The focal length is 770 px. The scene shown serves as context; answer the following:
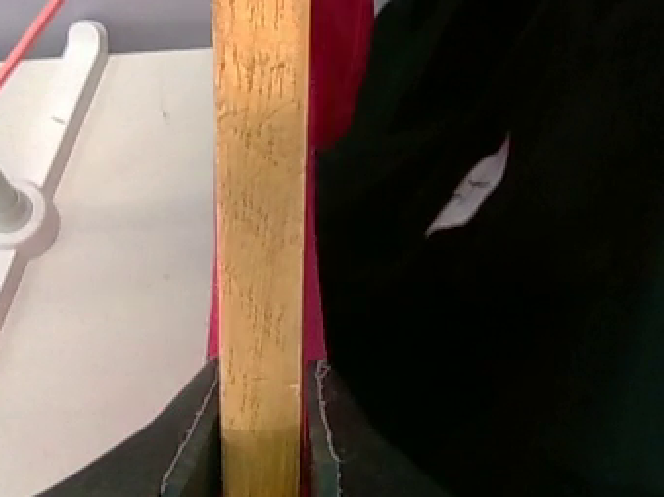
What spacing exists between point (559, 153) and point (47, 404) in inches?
16.66

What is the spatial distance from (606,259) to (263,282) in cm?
14.0

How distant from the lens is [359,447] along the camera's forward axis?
0.10 metres

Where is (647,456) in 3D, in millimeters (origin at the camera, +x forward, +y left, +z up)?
(185, -76, -51)

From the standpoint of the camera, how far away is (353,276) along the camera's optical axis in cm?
46.1

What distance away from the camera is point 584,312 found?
0.698 feet

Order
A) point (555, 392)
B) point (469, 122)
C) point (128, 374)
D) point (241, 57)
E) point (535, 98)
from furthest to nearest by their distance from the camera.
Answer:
point (128, 374)
point (469, 122)
point (535, 98)
point (555, 392)
point (241, 57)

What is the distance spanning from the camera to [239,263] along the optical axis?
9.2 cm

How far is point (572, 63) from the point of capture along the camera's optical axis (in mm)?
243

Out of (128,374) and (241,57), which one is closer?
(241,57)

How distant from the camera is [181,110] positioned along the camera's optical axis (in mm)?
642

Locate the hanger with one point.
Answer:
[261, 108]

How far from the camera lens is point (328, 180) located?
51.7 centimetres

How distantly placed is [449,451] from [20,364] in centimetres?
36.2

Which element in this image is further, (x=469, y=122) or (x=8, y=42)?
(x=8, y=42)

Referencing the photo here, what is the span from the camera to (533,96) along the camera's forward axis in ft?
0.92

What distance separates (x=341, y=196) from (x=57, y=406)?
0.823 feet

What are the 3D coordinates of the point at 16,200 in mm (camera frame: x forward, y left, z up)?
(555, 231, 35)
